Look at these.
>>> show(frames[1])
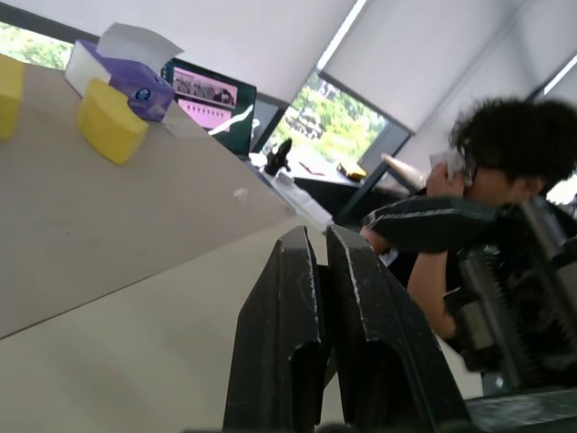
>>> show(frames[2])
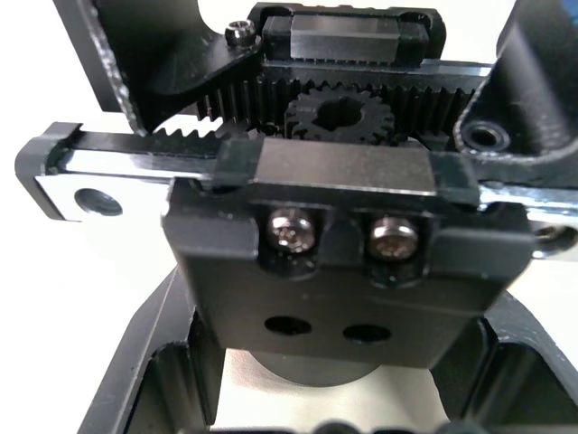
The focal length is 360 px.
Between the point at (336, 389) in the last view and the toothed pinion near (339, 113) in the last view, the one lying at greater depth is the point at (336, 389) in the last view.
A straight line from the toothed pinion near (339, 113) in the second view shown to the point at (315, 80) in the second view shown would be 1 centimetre long.
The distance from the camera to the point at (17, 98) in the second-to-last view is 34 centimetres.
